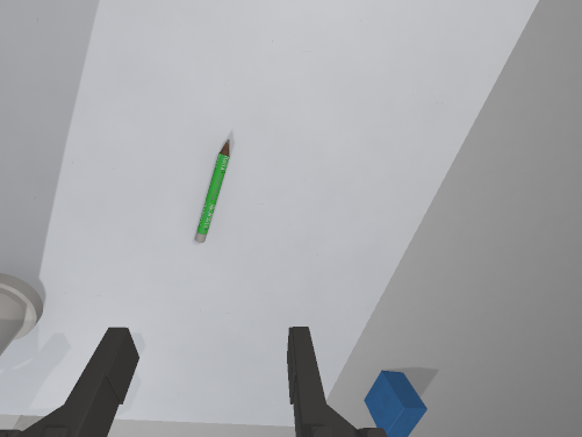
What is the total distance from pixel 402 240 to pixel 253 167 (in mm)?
233

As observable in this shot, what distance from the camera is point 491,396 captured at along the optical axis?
2282 mm

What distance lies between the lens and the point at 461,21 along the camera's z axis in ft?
1.14

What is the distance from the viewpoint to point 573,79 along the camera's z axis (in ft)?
4.65

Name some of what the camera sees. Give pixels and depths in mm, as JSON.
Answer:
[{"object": "marker", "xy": [213, 193], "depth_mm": 340}]

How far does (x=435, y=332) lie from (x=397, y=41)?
1.90m

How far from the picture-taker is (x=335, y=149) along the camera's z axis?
36.8 cm

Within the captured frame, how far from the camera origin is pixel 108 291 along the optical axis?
369 millimetres

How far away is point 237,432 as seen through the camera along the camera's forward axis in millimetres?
1852

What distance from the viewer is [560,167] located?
1588 millimetres

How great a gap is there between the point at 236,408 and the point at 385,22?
0.58 m

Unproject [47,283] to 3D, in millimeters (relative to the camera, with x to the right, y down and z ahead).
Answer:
(-298, 79, 346)

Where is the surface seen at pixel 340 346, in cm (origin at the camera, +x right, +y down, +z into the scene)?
(7.7, 21.0, 50.1)

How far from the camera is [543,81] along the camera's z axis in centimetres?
138.7
